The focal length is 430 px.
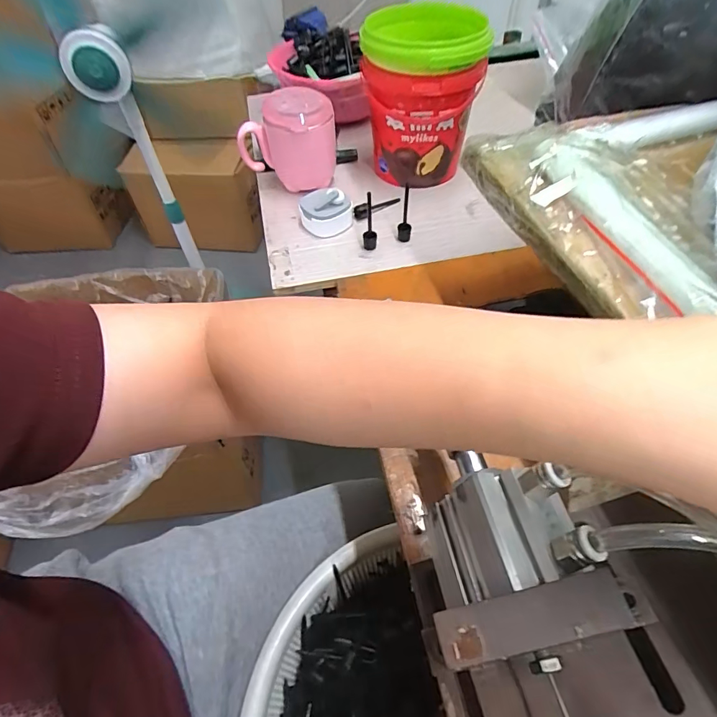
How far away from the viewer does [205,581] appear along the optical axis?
1.293 feet

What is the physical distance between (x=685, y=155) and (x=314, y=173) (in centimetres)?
35.2

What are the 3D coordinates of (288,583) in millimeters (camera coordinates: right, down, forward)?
(-70, 224, 434)

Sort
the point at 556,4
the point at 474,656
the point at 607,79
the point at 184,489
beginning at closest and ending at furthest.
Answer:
the point at 474,656 → the point at 607,79 → the point at 556,4 → the point at 184,489

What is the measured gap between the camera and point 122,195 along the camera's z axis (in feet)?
5.158

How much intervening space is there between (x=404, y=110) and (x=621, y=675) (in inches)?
19.19

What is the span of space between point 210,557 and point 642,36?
0.570m

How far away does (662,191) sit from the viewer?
261mm

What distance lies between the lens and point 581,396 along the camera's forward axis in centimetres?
11.8

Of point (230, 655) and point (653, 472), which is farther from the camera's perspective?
point (230, 655)

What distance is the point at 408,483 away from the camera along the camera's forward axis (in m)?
0.307

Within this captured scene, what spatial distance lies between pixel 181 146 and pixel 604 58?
1227 millimetres

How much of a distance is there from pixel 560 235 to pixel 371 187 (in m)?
0.356

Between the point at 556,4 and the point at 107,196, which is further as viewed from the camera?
the point at 107,196

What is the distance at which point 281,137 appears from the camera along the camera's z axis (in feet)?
1.551

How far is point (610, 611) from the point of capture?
0.514 ft

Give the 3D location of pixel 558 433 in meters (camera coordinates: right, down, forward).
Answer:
(0.056, 0.021, 0.121)

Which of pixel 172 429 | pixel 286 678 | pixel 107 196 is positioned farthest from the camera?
pixel 107 196

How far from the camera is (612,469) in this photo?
117 millimetres

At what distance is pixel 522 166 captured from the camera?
292mm

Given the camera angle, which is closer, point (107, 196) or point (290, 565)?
point (290, 565)

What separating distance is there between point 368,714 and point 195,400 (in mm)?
346

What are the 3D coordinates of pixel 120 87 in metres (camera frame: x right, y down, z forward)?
(-0.426, -0.485, 0.778)
